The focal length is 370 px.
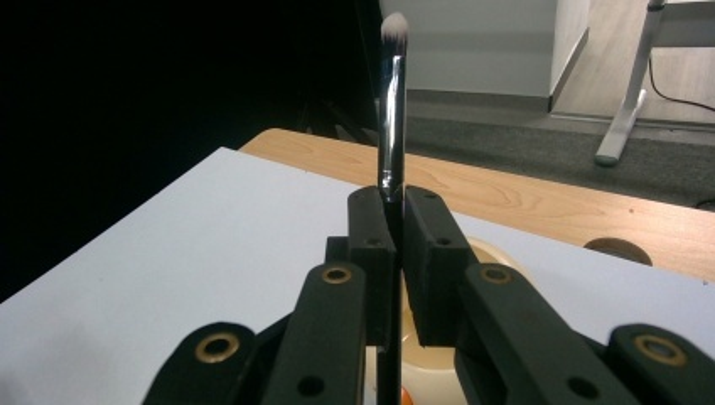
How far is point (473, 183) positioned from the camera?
1.368 feet

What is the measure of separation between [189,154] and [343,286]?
1093mm

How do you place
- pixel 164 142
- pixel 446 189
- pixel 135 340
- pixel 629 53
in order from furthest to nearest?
pixel 629 53 > pixel 164 142 > pixel 446 189 > pixel 135 340

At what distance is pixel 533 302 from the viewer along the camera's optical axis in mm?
63

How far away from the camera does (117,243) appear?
1.505ft

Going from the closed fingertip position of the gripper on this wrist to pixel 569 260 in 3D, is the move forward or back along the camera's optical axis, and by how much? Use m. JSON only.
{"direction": "forward", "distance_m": 0.179}

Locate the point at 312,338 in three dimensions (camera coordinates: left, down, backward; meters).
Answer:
(0.007, 0.021, -0.056)

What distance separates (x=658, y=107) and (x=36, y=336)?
1935mm

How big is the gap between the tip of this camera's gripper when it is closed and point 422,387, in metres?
0.089

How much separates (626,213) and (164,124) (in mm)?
1004

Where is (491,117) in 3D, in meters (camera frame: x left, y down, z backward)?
(-0.613, -0.385, -1.664)

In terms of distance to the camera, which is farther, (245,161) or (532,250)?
(245,161)

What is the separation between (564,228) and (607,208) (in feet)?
0.159

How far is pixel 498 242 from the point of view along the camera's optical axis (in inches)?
12.67

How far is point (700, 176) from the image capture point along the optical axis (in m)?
1.153

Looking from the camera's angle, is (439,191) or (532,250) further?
(439,191)

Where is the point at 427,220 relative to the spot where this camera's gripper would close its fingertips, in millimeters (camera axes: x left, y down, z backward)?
(-8, -2, 26)

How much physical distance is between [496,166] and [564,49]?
26.41 inches

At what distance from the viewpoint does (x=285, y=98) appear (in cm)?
130.3

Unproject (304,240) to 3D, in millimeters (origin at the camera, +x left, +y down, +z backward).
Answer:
(55, 40, -386)

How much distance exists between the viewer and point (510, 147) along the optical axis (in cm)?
147.4

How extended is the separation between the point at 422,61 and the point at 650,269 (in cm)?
168.3

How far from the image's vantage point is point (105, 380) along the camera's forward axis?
0.313 m

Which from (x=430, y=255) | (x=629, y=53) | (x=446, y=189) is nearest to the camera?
(x=430, y=255)

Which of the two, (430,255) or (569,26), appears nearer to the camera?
(430,255)

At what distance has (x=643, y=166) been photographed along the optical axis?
123.8 cm

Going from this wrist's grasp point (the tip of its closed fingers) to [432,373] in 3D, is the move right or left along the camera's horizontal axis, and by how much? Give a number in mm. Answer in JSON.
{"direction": "right", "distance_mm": 24}
